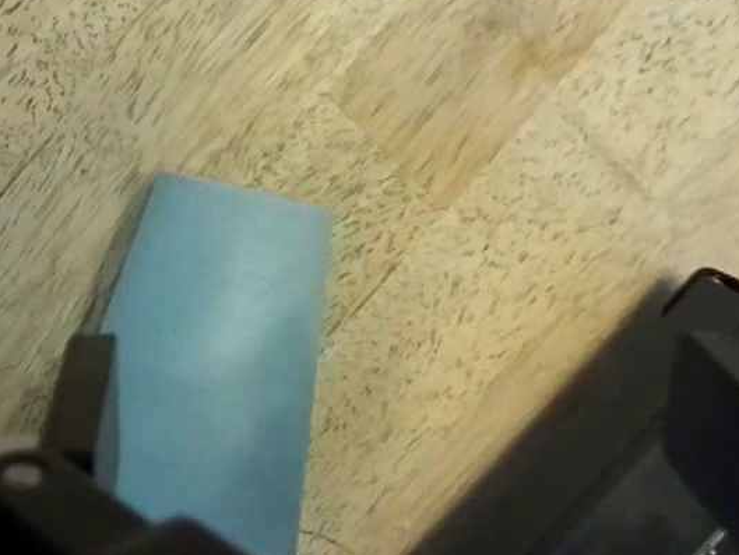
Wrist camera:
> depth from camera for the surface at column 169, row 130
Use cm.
32.3 centimeters
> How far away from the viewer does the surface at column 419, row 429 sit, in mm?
397 millimeters
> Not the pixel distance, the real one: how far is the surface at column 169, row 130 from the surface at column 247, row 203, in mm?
50 millimeters
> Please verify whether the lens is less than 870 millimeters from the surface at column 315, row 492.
Yes
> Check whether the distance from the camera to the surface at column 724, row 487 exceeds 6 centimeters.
Yes
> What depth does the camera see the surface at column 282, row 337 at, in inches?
11.5 inches
